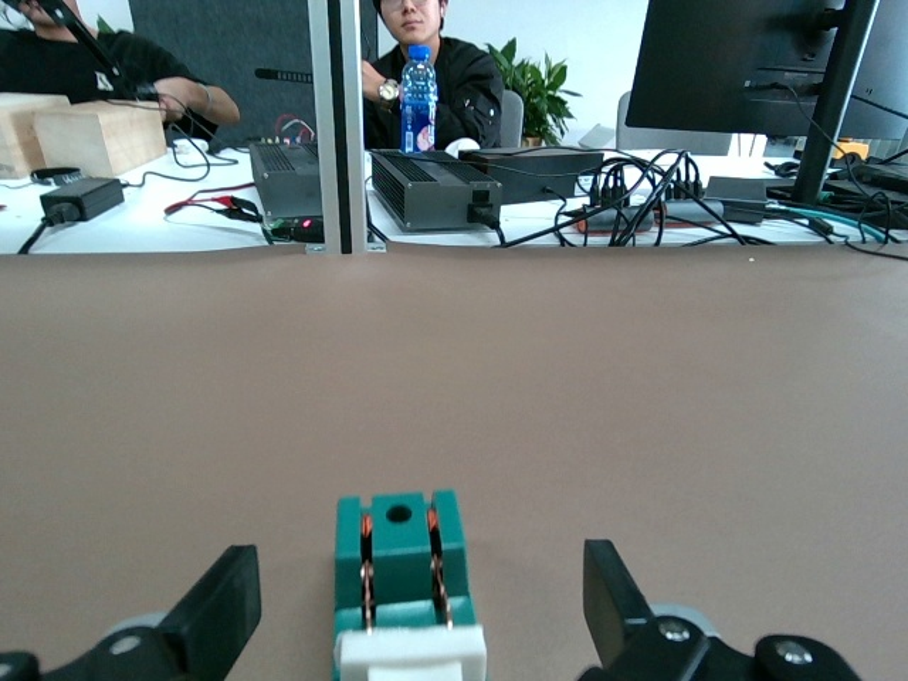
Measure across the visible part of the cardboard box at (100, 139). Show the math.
Real span ≈ 20.1 cm
Edge pixels: (39, 139), (163, 139)
Span in pixels = 163 − 39 = 124 px
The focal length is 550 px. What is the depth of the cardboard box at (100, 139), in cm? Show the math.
Depth = focal length × real span ÷ span in pixels = 550 × 20.1 ÷ 124 = 89.2 cm
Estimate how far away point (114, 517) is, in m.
0.231
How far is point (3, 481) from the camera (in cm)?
24.8
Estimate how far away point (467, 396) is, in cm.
32.5
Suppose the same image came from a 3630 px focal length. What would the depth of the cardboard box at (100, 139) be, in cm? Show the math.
Depth = focal length × real span ÷ span in pixels = 3630 × 20.1 ÷ 124 = 588.4 cm
